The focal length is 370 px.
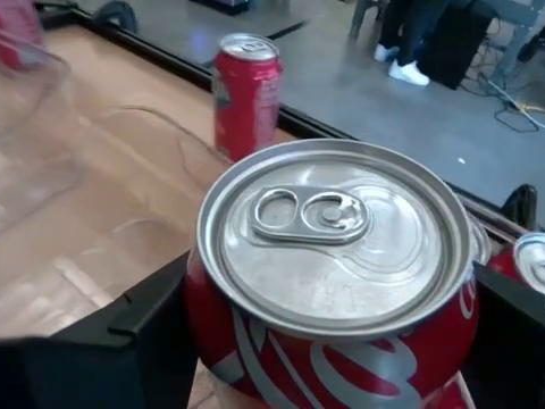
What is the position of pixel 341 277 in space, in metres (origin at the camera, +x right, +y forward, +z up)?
(0.013, 0.071, -0.014)

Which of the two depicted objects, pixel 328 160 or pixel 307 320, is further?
pixel 328 160

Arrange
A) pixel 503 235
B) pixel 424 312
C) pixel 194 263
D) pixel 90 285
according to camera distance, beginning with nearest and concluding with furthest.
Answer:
pixel 424 312 → pixel 194 263 → pixel 90 285 → pixel 503 235

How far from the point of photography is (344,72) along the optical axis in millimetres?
2445

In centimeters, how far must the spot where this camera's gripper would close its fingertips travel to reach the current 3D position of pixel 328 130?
35.6

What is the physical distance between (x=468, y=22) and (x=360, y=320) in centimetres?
286.9

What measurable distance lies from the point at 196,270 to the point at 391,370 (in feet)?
0.15

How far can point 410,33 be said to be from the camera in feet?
7.92

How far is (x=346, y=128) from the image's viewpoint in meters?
1.97

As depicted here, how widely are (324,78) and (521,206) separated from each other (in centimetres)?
213.4

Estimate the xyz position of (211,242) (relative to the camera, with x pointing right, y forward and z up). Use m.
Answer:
(-0.013, 0.078, -0.008)

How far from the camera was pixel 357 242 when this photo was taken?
0.248 feet

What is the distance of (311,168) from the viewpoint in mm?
92

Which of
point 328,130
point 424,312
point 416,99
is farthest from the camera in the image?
point 416,99

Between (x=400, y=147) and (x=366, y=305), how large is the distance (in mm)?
1979

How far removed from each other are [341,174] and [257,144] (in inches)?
11.84

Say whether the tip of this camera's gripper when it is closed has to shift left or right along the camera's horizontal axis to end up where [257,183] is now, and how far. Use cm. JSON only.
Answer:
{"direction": "left", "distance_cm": 2.1}

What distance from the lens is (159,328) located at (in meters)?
0.07

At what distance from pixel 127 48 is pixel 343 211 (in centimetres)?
58.6

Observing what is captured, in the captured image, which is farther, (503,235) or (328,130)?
(328,130)

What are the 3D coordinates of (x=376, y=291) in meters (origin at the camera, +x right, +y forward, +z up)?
(0.020, 0.069, -0.016)

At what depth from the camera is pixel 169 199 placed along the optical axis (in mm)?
364

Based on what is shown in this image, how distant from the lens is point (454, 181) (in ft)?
5.74

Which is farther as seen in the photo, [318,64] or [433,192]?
[318,64]

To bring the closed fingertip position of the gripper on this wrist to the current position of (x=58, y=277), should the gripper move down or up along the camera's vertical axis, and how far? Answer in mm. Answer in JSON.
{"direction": "down", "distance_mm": 38}

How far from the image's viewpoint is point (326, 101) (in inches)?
84.39

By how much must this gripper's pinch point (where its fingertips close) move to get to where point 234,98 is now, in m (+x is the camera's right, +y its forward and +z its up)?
(-0.053, 0.239, 0.118)
